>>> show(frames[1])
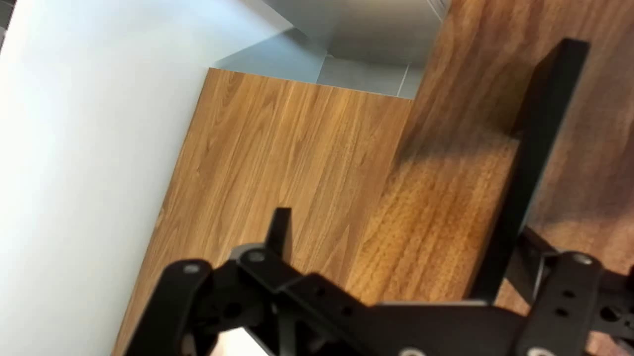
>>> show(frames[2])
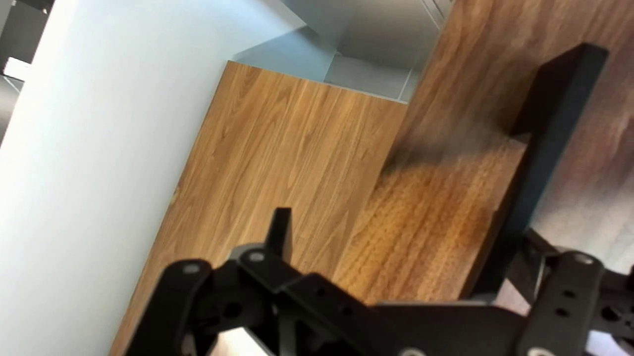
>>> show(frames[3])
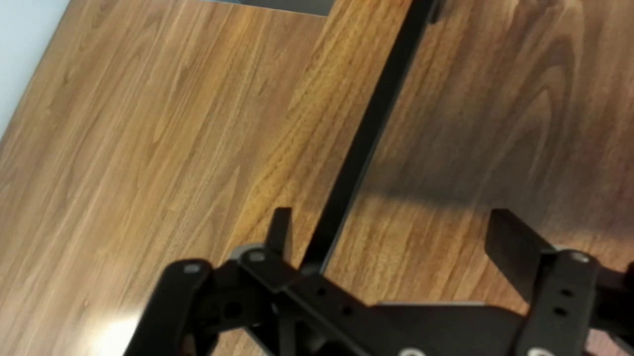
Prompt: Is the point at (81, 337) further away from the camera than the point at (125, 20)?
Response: No

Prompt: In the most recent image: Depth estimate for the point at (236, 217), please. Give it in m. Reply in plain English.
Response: The distance between the lens and the point at (236, 217) is 0.376 m.

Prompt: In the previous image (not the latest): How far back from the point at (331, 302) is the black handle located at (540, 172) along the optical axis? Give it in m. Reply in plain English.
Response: The distance from the camera to the black handle located at (540, 172) exceeds that to the point at (331, 302) by 0.051 m.

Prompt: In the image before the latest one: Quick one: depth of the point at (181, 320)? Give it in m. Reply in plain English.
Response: The range from the camera to the point at (181, 320) is 0.087 m.

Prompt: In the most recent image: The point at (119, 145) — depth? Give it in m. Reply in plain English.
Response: The point at (119, 145) is at a depth of 0.479 m.

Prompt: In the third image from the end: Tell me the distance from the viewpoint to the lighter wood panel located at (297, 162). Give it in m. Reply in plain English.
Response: In camera coordinates, the lighter wood panel located at (297, 162) has a depth of 0.579 m.

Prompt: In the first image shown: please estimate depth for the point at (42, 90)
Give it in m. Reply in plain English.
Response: From where the picture was taken, the point at (42, 90) is about 0.610 m away.

